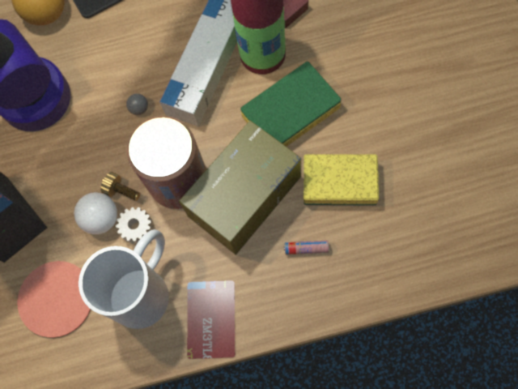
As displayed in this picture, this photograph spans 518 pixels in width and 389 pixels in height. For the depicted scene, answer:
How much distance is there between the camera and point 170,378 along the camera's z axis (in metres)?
0.741

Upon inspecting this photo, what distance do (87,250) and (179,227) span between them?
0.111 metres

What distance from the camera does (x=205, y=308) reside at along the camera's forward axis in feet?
2.495

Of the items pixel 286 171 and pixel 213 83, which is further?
pixel 213 83

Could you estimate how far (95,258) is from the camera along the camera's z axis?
0.678m

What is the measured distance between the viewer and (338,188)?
77.0 centimetres

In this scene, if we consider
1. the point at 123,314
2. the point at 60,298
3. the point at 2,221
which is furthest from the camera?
the point at 60,298

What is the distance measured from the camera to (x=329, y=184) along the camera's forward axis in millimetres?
772

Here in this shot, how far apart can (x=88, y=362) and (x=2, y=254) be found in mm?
161

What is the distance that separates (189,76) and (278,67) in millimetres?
115

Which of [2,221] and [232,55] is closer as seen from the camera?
[2,221]

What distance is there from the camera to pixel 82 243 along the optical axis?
794mm

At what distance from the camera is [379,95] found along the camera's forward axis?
0.830 m

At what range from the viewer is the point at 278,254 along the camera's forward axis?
77.5 cm

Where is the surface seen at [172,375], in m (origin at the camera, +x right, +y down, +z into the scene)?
(-0.095, 0.200, 0.741)

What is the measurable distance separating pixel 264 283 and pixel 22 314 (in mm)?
280

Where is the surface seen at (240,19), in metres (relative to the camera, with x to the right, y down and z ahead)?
(-0.020, -0.194, 0.739)
